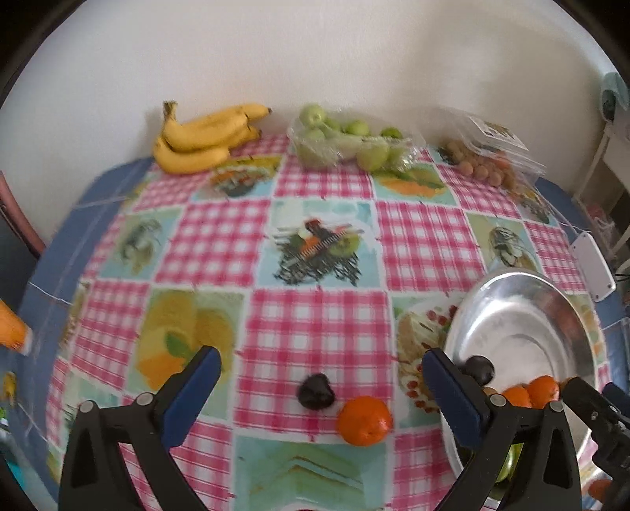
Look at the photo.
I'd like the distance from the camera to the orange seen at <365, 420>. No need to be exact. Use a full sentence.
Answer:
In camera coordinates, the orange seen at <365, 420> has a depth of 13 cm.
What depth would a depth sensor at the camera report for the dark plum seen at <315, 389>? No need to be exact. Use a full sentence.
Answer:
The dark plum seen at <315, 389> is at a depth of 15 cm.
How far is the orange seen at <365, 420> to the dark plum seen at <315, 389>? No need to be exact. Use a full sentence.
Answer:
The segment joining the orange seen at <365, 420> and the dark plum seen at <315, 389> has a length of 4 cm.
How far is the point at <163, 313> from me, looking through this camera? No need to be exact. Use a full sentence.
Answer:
The distance from the camera to the point at <163, 313> is 20 cm.
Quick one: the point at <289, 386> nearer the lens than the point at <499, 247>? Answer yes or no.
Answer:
Yes
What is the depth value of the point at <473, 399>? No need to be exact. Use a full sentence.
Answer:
The estimated depth of the point at <473, 399> from the camera is 6 cm.
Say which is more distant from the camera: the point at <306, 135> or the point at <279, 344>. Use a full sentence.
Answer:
Comparing how far the point at <306, 135> and the point at <279, 344> are from the camera, the farther is the point at <306, 135>.
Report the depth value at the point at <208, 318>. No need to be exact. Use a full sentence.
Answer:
The depth at the point at <208, 318> is 20 cm.
